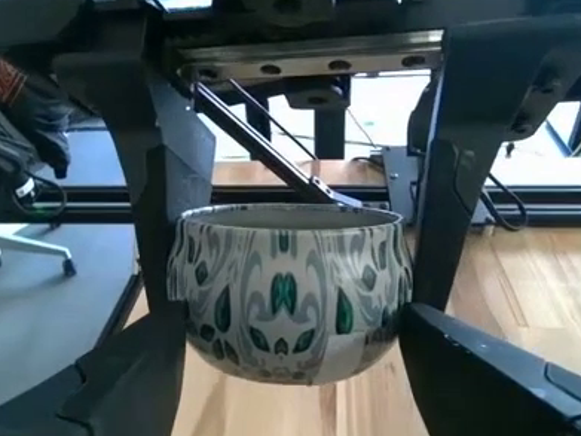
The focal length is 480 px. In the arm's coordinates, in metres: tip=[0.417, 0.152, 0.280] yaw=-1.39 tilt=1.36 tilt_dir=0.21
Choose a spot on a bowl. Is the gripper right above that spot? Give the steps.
Bowl: pixel (290, 296)
Spot straight below the gripper: (302, 318)
Error right in the image ≈ -0.003 m
Error up in the image ≈ -0.009 m (measured parallel to the ground, though from here the point appears above the landing spot)
Image right, in the arm's axes = (cos(yaw), sin(yaw)) = (cos(-1.39), sin(-1.39)) = (0.180, -0.984)
Image up, in the arm's axes = (-sin(yaw), cos(yaw)) = (0.984, 0.180)
Move = error right × image right + error up × image up = -0.003 × (0.180, -0.984) + (-0.009) × (0.984, 0.180) = (-0.009, 0.001) m
Goal = tip + move = (0.417, 0.152) + (-0.009, 0.001) = (0.408, 0.153) m
Distance to move = √((-0.009)² + 0.001²) = 0.009 m
Lined up (within 0.02 m)? 0.009 < 0.02, so yes
